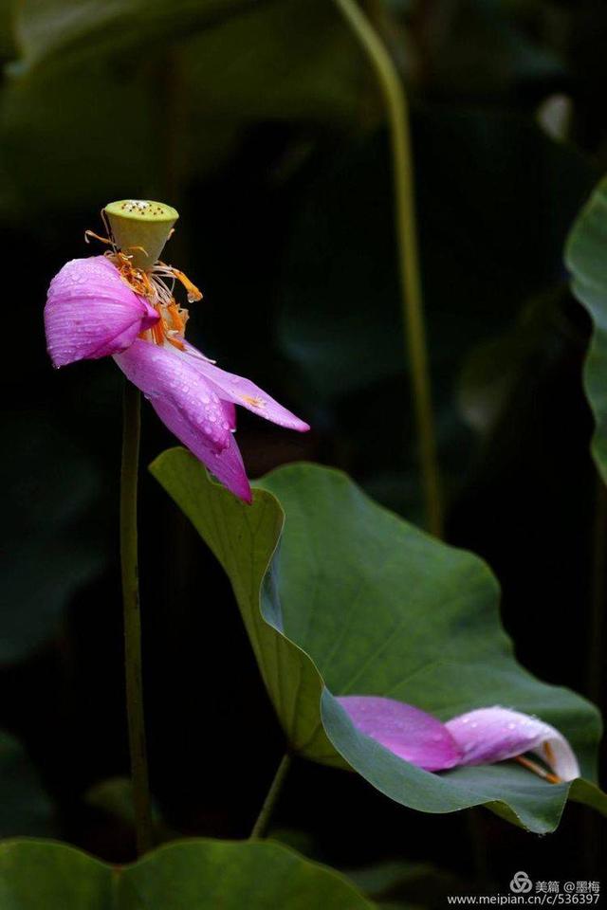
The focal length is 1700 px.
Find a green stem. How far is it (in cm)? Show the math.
Position in the image: (132, 615)
Edges: (128, 384), (139, 854)
Span in the image = √((139 − 128)² + (854 − 384)²) = 470 px
True span ≈ 20.6 cm
Distance = focal length × true span ÷ span in the image = 1700 × 20.6 ÷ 470 = 74.5 cm
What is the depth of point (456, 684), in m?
0.90
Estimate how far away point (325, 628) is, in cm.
91.1
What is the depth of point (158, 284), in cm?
75.2
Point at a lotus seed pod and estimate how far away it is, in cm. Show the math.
Position in the image: (140, 228)
Edges: (123, 199), (158, 257)
Span in the image = √((158 − 123)² + (257 − 199)²) = 68 px
True span ≈ 2.9 cm
Distance = focal length × true span ÷ span in the image = 1700 × 2.9 ÷ 68 = 72.5 cm
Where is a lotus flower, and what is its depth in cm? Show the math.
Position in the image: (155, 354)
Edges: (64, 267), (249, 487)
Span in the image = √((249 − 64)² + (487 − 267)²) = 287 px
True span ≈ 11.9 cm
Distance = focal length × true span ÷ span in the image = 1700 × 11.9 ÷ 287 = 70.5 cm
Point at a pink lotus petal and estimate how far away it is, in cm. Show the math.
Position in the image: (511, 739)
Edges: (445, 724), (575, 755)
Span in the image = √((575 − 445)² + (755 − 724)²) = 134 px
True span ≈ 6.6 cm
Distance = focal length × true span ÷ span in the image = 1700 × 6.6 ÷ 134 = 83.7 cm
